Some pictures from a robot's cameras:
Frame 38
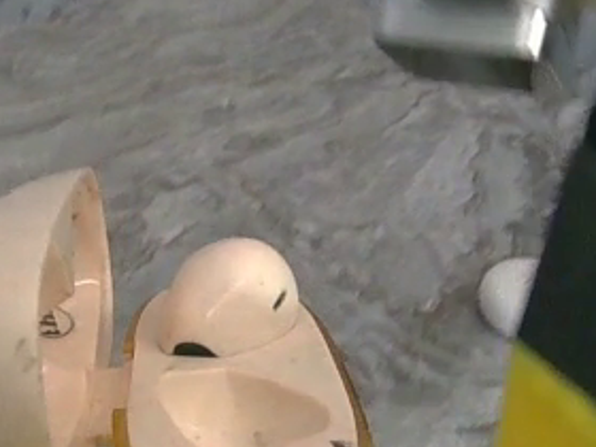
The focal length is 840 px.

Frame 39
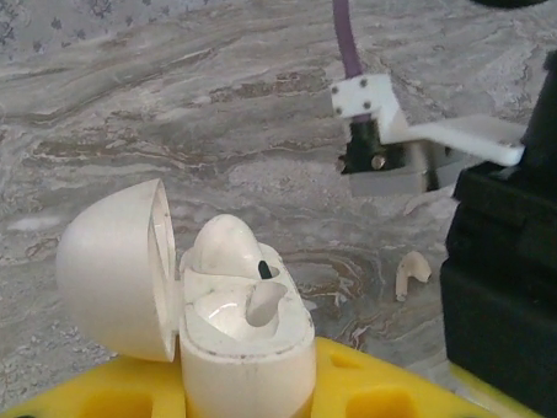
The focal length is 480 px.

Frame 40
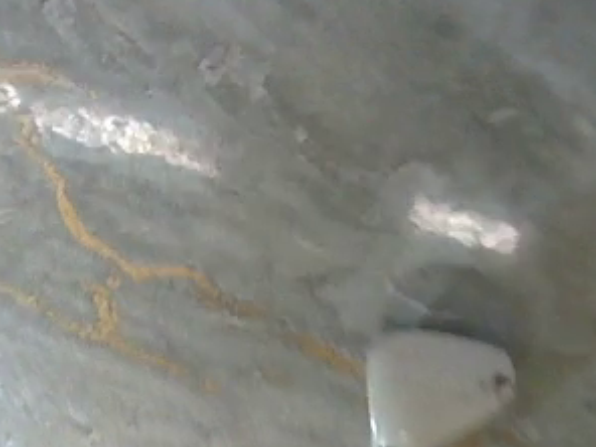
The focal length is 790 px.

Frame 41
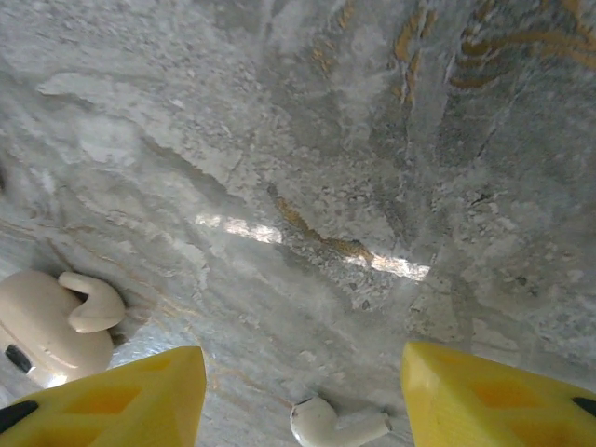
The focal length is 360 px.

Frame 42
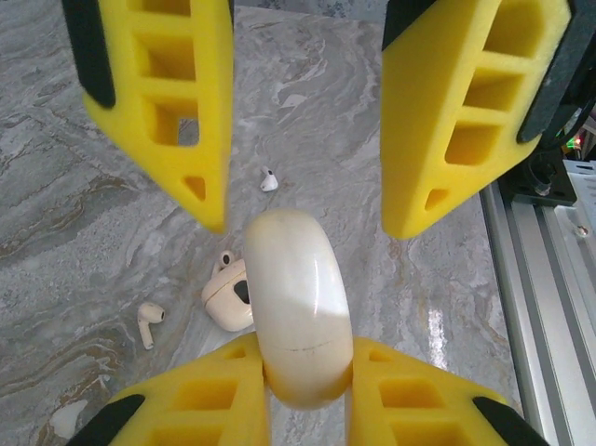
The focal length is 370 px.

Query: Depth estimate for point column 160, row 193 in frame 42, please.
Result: 13.2in
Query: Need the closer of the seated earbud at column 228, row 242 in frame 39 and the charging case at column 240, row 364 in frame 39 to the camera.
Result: The charging case
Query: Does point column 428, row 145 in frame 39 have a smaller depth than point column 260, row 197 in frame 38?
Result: Yes
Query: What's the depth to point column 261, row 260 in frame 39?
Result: 3.6in
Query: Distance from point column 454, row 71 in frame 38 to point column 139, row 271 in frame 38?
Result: 9.7in
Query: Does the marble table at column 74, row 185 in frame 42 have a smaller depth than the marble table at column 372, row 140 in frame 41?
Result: No
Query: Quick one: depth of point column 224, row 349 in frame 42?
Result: 3.1in
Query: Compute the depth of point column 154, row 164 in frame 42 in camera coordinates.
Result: 2.9in
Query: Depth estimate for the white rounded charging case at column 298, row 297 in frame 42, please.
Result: 2.8in
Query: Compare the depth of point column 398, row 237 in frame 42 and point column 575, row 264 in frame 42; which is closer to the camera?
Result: Point column 398, row 237 in frame 42
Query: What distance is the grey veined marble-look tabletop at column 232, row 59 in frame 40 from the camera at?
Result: 3.3in
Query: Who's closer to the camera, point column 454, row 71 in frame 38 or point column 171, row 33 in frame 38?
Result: Point column 454, row 71 in frame 38
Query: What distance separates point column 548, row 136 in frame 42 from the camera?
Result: 14.7in
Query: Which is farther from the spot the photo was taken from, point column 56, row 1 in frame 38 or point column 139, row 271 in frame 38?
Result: Point column 56, row 1 in frame 38
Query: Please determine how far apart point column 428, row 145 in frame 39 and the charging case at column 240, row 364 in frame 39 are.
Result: 6.1in
